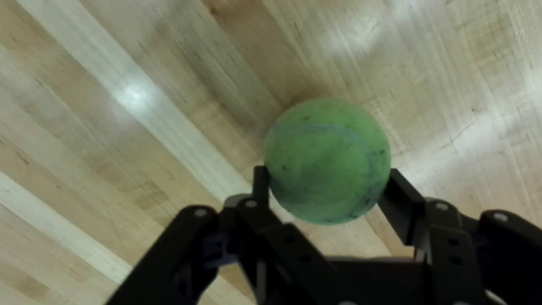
**Question:** Could you tell me the width of the green ball (cm)? A rough figure will do. Digits only.
**Answer:** 6

